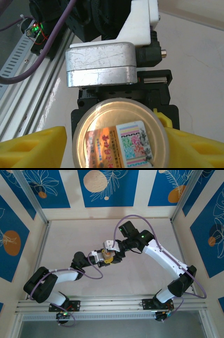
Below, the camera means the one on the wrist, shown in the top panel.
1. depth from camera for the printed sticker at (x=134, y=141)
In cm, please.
6.9 centimetres.
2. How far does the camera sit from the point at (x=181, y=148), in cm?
6.7 centimetres.
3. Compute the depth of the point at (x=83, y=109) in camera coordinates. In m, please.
0.134 metres.
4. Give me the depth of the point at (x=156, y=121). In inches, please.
2.9 inches.
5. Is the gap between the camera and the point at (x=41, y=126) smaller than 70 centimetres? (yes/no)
Yes.
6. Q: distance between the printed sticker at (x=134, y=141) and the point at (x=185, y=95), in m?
0.423 metres.
